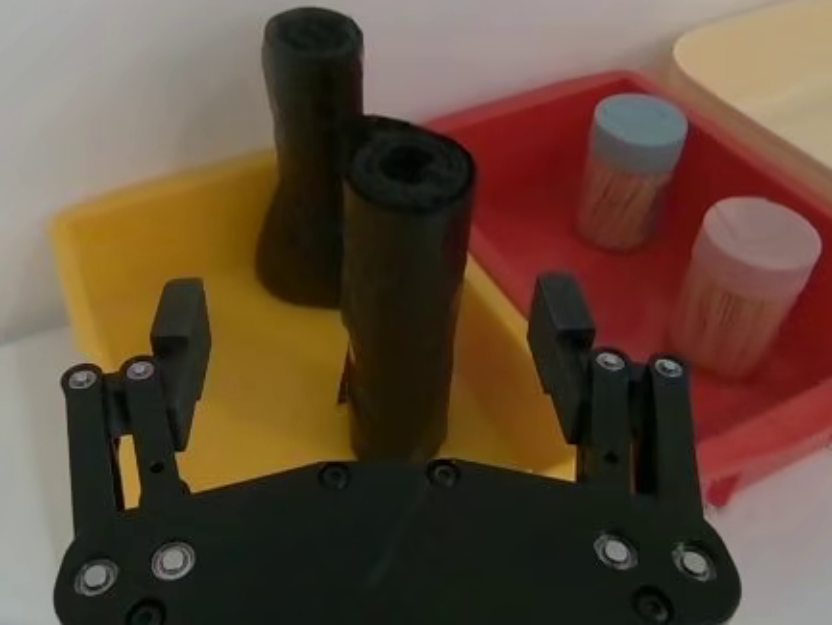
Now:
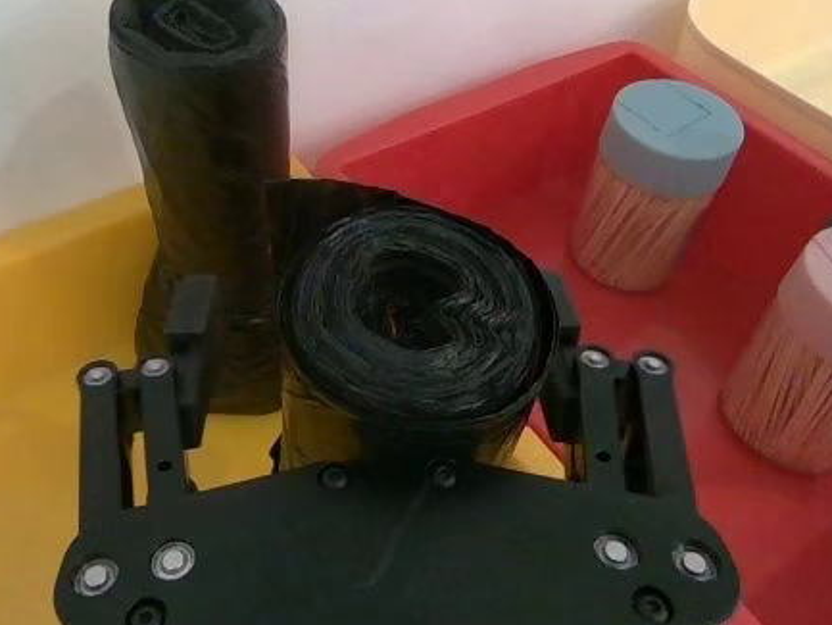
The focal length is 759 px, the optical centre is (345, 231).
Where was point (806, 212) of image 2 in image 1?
[738, 192]
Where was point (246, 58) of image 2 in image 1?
[339, 54]
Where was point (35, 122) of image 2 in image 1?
[209, 98]
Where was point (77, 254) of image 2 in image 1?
[225, 188]
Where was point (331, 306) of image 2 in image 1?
[371, 157]
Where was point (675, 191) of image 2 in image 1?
[636, 171]
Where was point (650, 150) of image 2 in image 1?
[616, 140]
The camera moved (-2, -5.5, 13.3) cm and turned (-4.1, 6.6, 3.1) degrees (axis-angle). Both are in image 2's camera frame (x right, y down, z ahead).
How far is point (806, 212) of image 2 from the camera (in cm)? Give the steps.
Match in image 1: (738, 192)
Lens distortion: small
Without the rotation = (738, 192) rotated by (4.1, -6.6, -3.1) degrees = (631, 123)
Disparity in x = 631 - 806 = -175 px
Pixels from centre = 631 - 345 = 286 px
Depth = (focal length * move right - pixels from centre * move ahead) / disparity = (759 * (-2) - 286 * 13.3) / (-175) = (-1518 - 3803.8) / (-175) = -5321.8 / (-175) = 30.4 cm
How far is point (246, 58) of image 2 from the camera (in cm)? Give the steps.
Match in image 1: (339, 54)
Lens distortion: small
Without the rotation = (339, 54) rotated by (4.1, -6.6, -3.1) degrees = (239, -3)
Disparity in y = -3 - 58 = -61 px
Pixels from centre = -3 - 231 = -234 px
Depth = (focal length * move down - pixels from centre * move ahead) / disparity = (759 * (-5.5) - (-234) * 13.3) / (-61) = (-4174.5 - (-3112.2)) / (-61) = -1062.3 / (-61) = 17.4 cm
